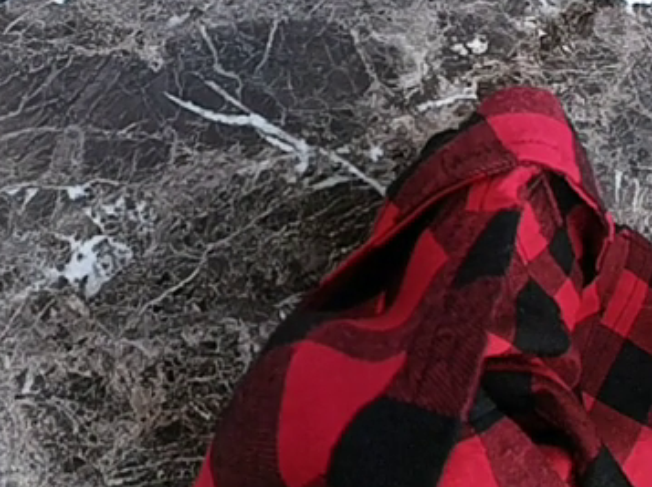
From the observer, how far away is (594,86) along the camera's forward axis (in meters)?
0.393

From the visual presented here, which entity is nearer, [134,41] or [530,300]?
[530,300]

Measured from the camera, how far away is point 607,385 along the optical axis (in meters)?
0.326

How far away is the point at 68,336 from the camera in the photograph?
0.877 feet

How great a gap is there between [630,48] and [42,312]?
1.401 ft

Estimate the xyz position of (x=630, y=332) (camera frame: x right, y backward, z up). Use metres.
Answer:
(0.177, -0.335, -0.055)

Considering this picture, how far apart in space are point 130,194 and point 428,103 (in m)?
0.174

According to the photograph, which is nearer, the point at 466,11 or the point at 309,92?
the point at 309,92

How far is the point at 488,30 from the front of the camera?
37.8cm

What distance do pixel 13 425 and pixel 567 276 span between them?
26.7 cm

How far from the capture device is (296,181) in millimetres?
316

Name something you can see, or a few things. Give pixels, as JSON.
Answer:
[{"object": "cloth", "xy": [477, 362]}]

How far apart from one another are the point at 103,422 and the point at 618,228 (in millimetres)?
302

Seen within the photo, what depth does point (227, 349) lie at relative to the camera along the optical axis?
0.940 ft

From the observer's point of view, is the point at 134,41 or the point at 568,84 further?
the point at 568,84

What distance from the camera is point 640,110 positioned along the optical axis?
1.318 ft

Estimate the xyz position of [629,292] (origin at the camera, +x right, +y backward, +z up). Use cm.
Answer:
(17.7, -33.8, -3.2)

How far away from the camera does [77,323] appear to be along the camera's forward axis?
0.270 metres
